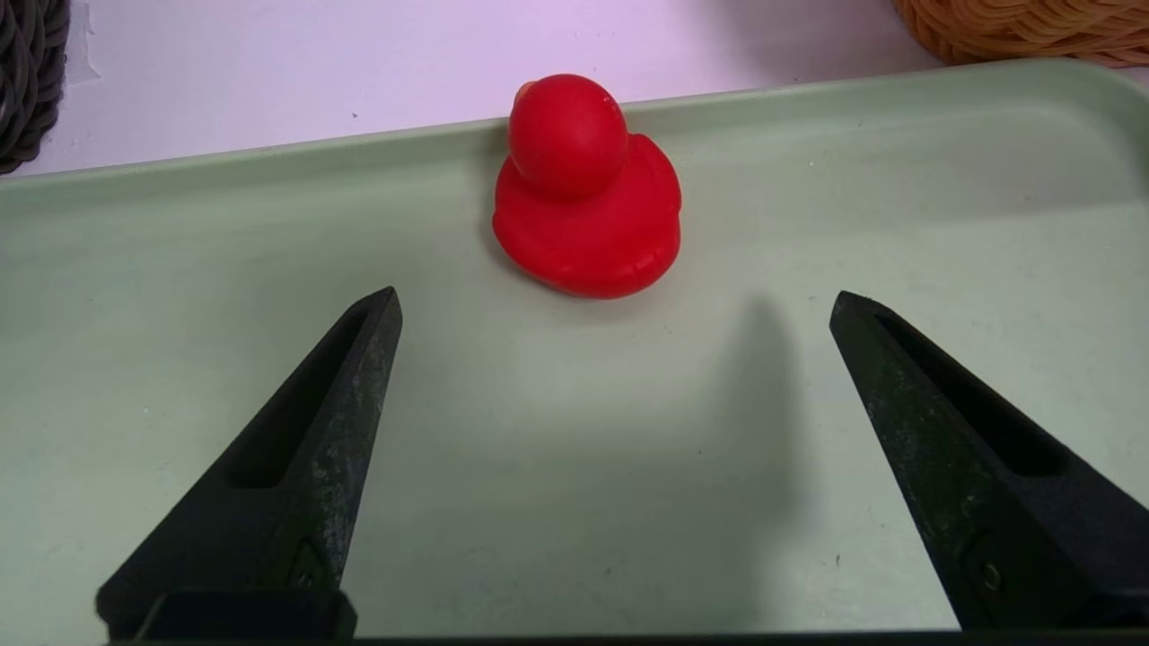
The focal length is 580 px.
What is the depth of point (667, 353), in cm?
15.0
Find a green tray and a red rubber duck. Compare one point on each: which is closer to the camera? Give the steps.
Green tray: at (179, 286), depth ≈ 15.9 cm
Red rubber duck: at (583, 196), depth ≈ 13.4 cm
Compare the depths: 13.4 < 15.9
Closer to the camera: red rubber duck
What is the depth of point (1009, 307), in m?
0.152
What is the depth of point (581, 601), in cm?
13.2
